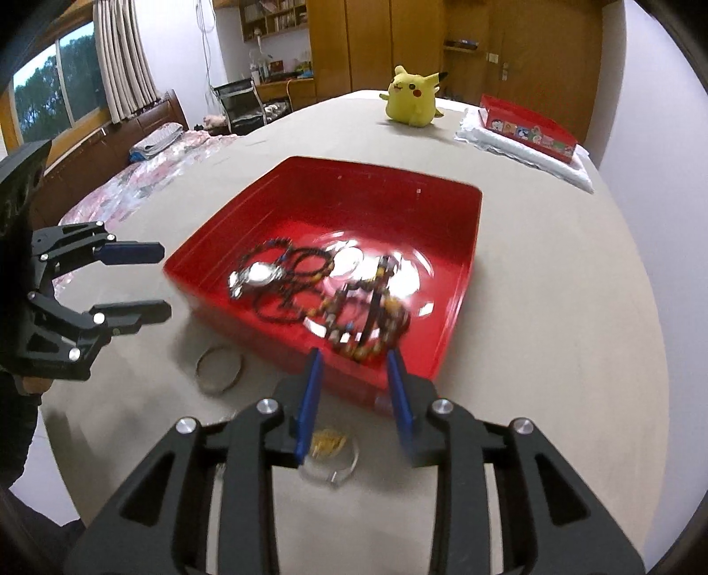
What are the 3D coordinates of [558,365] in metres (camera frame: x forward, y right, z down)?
(0.194, 0.190, 0.070)

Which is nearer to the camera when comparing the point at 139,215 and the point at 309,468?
the point at 309,468

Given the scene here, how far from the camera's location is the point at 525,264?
27.4 centimetres

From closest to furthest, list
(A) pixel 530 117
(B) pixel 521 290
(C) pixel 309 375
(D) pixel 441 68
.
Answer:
(C) pixel 309 375
(B) pixel 521 290
(A) pixel 530 117
(D) pixel 441 68

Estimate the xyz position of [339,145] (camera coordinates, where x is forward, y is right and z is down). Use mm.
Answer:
(502, -33, -299)

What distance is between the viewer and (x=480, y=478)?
4.8 cm

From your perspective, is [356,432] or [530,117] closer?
[356,432]

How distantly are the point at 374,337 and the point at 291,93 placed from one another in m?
2.727

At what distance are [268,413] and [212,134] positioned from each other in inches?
112.69

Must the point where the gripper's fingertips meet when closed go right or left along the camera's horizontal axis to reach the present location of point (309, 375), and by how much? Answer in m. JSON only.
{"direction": "left", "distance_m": 0.018}

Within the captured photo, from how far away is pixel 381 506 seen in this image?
14.1cm

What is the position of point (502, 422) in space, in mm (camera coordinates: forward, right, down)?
(171, 115, 103)

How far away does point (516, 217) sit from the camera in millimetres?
333

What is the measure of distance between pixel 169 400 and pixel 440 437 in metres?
0.239

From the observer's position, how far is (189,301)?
22.0 centimetres

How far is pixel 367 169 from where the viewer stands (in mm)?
300

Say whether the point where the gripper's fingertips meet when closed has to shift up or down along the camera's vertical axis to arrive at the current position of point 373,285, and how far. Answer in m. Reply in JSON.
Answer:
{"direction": "up", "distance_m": 0.041}

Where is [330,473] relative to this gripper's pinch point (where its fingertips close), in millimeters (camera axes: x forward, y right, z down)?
(30, -19, 93)

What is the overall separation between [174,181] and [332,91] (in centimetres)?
204.9

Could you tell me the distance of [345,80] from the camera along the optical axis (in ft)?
5.802

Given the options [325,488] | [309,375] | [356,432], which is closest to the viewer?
[309,375]

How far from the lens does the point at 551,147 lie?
1.489 feet

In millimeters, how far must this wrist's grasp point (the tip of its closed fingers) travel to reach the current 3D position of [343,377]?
30

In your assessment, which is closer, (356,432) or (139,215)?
(356,432)

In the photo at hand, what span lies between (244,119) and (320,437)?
2.669 m

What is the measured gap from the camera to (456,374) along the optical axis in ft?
0.662

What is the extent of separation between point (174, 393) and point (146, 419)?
0.145ft
